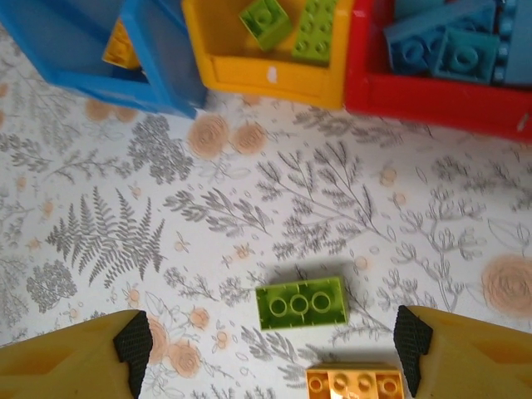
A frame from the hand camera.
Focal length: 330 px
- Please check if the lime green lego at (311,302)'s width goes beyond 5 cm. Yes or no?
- no
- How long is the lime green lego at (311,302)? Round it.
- approx. 6 cm
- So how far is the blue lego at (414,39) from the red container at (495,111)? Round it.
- approx. 7 cm
